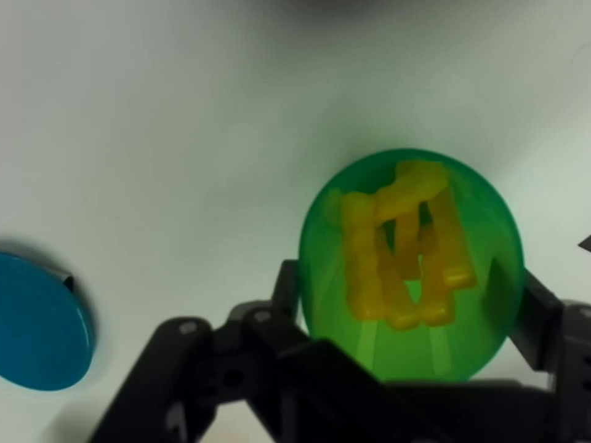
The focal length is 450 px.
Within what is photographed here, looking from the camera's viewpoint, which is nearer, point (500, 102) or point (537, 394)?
point (537, 394)

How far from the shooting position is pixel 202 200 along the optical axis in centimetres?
23.1

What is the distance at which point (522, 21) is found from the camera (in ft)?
0.570

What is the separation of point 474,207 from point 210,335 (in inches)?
4.03

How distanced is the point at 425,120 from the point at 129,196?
0.153 metres

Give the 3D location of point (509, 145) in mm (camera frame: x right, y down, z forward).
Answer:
(91, -33, 191)

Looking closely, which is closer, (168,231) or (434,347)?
(434,347)

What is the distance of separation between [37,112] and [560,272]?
0.267 metres

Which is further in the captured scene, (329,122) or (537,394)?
(329,122)

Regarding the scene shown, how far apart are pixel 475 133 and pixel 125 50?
6.40 inches

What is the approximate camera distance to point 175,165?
228 millimetres

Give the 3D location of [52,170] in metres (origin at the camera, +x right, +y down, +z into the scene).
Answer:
(-0.129, -0.027, 0.244)

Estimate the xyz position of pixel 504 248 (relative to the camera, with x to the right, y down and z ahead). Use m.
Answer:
(0.071, 0.009, 0.151)

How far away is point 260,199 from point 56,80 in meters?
0.116

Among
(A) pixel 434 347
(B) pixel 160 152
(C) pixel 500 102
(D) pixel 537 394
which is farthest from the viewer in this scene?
(B) pixel 160 152

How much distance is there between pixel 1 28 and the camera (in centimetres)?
22.2

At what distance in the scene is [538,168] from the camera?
0.191 m

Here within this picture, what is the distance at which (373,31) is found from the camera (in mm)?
187

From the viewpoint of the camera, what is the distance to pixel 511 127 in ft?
0.616

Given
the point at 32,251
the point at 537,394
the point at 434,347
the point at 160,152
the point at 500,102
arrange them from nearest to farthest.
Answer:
the point at 537,394
the point at 434,347
the point at 500,102
the point at 160,152
the point at 32,251

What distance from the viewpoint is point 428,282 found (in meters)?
0.160

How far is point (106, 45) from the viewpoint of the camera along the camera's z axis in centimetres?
21.3

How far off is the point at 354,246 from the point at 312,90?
0.256ft
